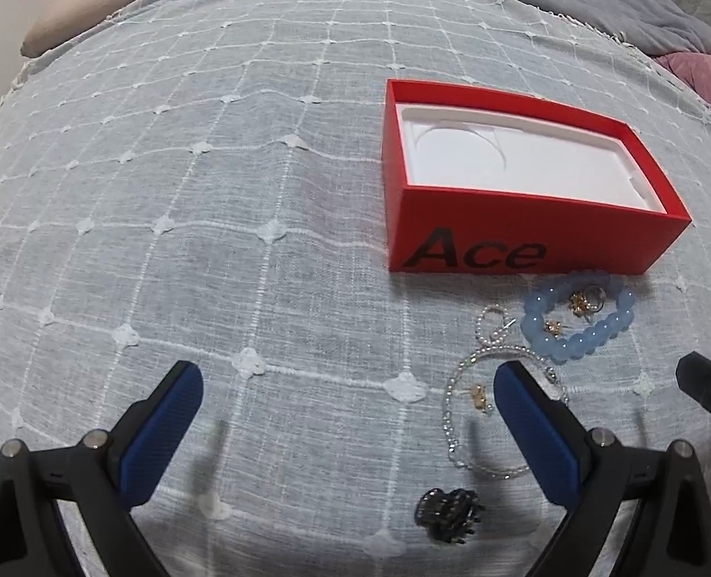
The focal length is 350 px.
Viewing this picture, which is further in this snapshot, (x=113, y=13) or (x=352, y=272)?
(x=113, y=13)

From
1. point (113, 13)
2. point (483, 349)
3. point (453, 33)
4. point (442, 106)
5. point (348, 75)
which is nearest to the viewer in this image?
point (483, 349)

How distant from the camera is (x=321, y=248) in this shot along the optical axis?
175mm

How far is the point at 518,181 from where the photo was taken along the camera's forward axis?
15.9cm

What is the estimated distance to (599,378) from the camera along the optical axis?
143 mm

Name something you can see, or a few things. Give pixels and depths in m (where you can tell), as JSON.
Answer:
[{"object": "red box", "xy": [539, 245], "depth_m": 0.149}, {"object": "blue bead bracelet", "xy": [579, 331]}, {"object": "small pearl hoop", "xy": [491, 319]}, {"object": "clear bead bracelet", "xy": [453, 424]}, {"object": "grey cloth", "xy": [193, 221], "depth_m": 0.183}]

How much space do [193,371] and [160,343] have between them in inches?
2.45

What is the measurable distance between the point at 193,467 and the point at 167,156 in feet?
0.676

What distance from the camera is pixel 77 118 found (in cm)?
25.4

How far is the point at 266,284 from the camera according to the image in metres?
0.166

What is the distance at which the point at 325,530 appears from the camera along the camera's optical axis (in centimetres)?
11.4

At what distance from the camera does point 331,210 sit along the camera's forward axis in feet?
0.619

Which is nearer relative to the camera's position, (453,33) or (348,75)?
(348,75)

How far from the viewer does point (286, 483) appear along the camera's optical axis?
0.124 metres

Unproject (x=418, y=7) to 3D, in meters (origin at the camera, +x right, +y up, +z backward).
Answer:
(0.101, 0.429, -0.395)

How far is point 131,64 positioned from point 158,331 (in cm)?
40.0

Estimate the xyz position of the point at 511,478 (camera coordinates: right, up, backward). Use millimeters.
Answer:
(68, -84, -123)

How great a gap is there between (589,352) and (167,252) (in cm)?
23.7
